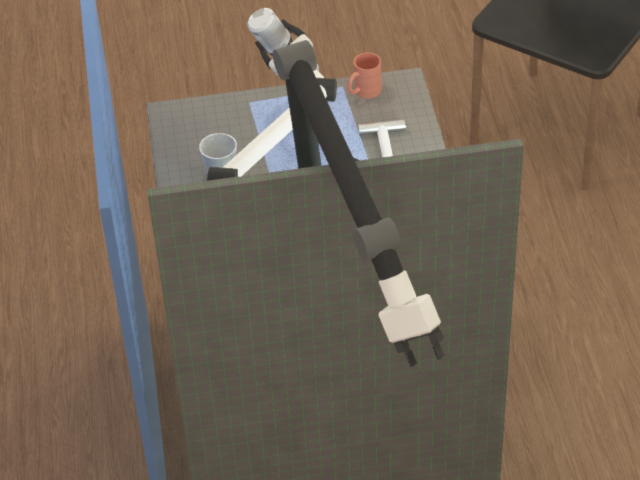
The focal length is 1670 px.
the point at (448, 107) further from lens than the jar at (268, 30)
yes
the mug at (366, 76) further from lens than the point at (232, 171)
yes
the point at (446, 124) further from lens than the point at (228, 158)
yes
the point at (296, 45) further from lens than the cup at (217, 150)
no
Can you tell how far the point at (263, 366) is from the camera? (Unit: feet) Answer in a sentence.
The photo places the point at (263, 366) at a depth of 11.3 feet.
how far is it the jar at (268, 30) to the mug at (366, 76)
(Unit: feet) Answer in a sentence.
In the real scene, the jar at (268, 30) and the mug at (366, 76) are separated by 1.0 feet, point to point.
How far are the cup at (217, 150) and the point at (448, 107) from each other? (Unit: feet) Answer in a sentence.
The vector from the cup at (217, 150) to the point at (448, 107) has a length of 5.0 feet.
